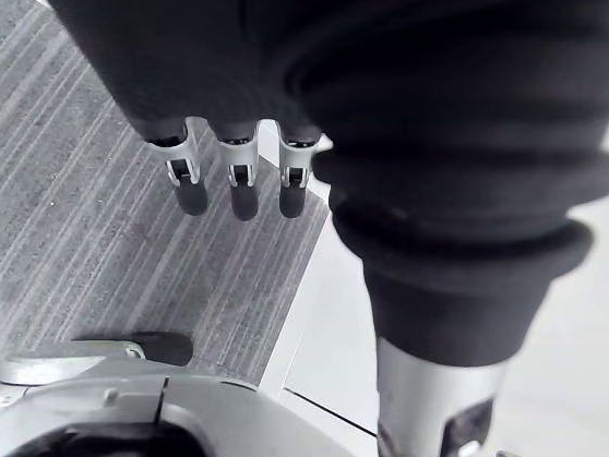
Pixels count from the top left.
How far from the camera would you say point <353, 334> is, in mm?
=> It's roughly 538 millimeters from the lens.
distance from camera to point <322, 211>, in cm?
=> Point <322, 211> sits about 69.0 centimeters away.
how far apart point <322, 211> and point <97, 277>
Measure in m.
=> roughly 0.415 meters
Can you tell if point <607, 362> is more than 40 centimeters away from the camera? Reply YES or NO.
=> NO
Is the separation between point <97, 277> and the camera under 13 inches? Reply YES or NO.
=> NO
